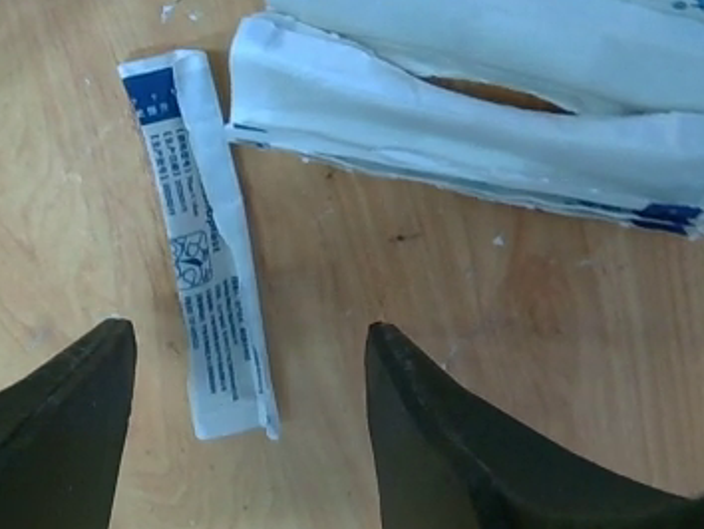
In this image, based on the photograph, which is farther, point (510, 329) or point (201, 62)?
point (510, 329)

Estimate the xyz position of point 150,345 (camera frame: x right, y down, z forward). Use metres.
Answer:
(-0.043, 0.017, 0.163)

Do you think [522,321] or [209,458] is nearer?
[522,321]

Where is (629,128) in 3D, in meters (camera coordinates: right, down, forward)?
(0.043, -0.021, 0.124)

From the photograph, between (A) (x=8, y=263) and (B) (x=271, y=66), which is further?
(A) (x=8, y=263)

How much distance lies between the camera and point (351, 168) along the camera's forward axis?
0.14 meters

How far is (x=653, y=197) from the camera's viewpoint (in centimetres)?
12.9

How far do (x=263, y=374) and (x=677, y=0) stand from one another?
0.10 meters

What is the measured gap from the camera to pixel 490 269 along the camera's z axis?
14.9cm

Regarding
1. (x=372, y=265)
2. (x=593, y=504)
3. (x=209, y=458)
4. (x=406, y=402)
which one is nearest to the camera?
(x=593, y=504)

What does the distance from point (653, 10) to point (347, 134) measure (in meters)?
0.05

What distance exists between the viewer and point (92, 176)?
147 mm

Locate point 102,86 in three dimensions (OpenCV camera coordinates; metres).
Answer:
(-0.046, -0.033, 0.138)

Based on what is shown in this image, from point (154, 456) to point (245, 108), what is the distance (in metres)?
0.09

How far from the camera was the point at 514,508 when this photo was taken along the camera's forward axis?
0.07 meters

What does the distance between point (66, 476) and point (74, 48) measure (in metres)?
0.08

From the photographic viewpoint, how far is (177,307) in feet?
0.52

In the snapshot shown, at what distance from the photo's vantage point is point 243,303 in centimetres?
15.2

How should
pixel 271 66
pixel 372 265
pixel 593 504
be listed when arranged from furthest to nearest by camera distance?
pixel 372 265, pixel 271 66, pixel 593 504

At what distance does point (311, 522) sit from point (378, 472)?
0.06m

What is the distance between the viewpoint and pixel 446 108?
0.413 feet

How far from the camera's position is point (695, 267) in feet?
0.48
